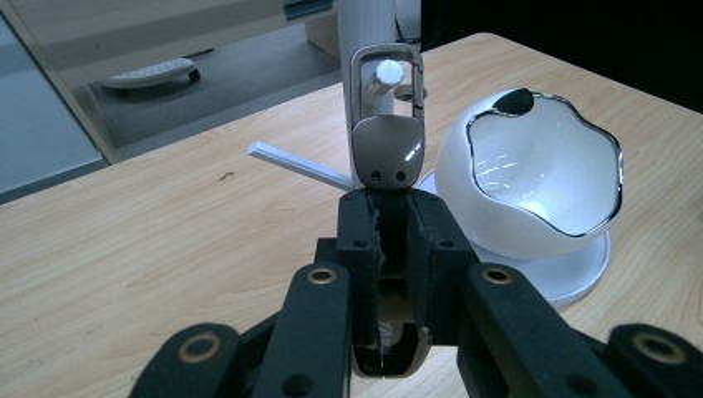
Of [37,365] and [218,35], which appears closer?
[37,365]

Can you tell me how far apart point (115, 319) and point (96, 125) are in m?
1.381

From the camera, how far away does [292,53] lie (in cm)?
207.9

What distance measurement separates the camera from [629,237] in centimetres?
31.5

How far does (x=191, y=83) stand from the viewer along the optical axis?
1889mm

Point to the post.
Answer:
(365, 25)

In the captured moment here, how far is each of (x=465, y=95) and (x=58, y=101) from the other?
1294 millimetres

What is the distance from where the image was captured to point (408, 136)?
0.104 metres

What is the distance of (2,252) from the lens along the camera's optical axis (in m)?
0.333

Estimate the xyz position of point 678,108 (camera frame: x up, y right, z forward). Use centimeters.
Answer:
(11.4, 41.0, 44.7)

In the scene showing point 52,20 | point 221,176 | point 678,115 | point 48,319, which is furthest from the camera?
point 52,20

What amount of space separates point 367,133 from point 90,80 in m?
1.464

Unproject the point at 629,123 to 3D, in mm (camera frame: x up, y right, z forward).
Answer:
(91, 334, 429)

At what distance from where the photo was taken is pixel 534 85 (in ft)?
1.643

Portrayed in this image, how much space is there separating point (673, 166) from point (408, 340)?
42.8cm

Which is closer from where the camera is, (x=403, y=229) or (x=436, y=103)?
(x=403, y=229)

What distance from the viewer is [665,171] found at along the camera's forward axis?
0.371m

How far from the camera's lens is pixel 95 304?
0.952 feet

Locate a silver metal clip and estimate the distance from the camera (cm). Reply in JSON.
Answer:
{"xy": [387, 125], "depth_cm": 10.4}

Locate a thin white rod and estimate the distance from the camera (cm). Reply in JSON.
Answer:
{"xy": [299, 165], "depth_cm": 16.6}
